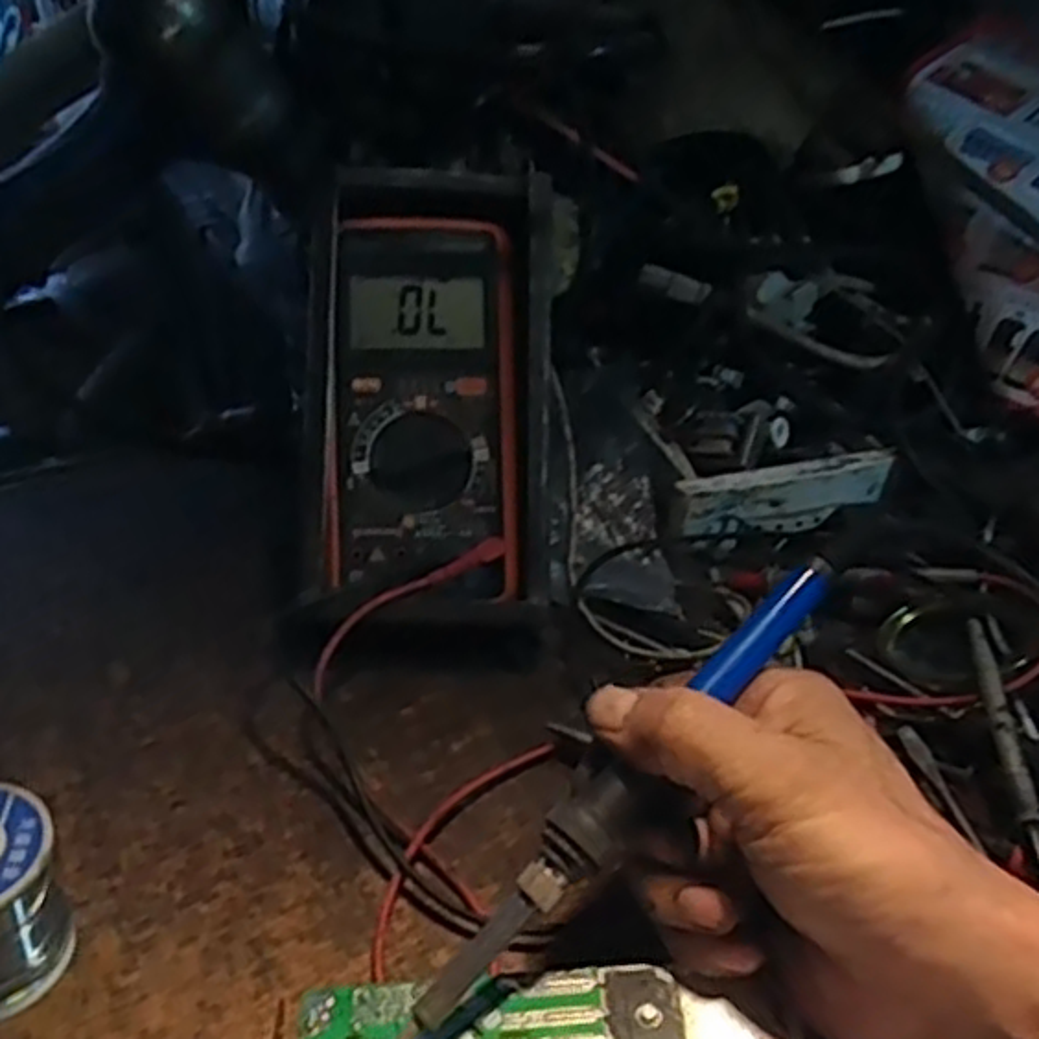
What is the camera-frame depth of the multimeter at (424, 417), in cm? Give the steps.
Edge pixels: (433, 170), (420, 645)
Actual size across the view ≈ 21.2 cm
Size in the image = √((433 − 420)² + (645 − 170)²) = 475 px
Focal length ≈ 1050 px
Depth = focal length × actual size ÷ size in the image = 1050 × 21.2 ÷ 475 = 46.9 cm
